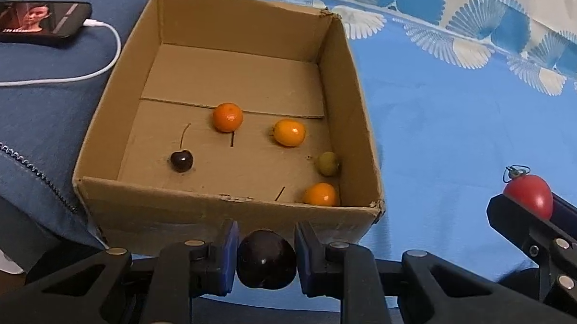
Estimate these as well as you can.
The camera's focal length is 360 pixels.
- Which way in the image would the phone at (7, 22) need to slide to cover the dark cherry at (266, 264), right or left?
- Right.
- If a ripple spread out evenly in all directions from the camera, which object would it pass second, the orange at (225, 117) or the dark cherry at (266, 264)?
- The orange.
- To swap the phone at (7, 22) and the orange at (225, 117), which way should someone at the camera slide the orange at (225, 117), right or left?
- Left.
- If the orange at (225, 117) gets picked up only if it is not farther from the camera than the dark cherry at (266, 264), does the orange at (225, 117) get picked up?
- No.
